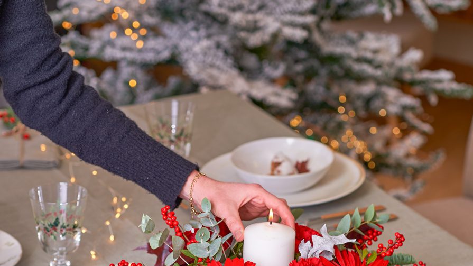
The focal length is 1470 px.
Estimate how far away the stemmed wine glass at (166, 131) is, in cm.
257.5
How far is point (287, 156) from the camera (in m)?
2.55
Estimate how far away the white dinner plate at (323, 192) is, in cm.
251.7
